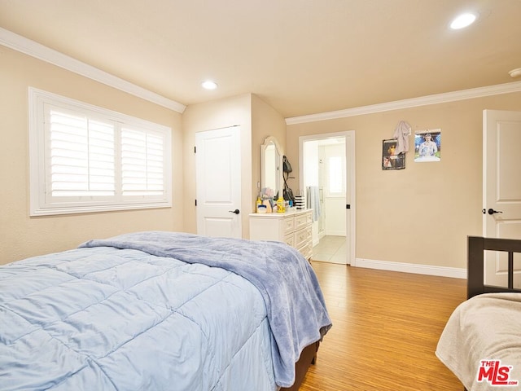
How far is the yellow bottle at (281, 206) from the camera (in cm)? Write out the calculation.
Edge pixels: (281, 197), (281, 213)
Actual span ≈ 22.3 cm
Apparent span = 213 - 197 = 16 px
Focal length ≈ 240 px
Depth = focal length × actual span / apparent span = 240 × 22.3 / 16 = 334.5 cm
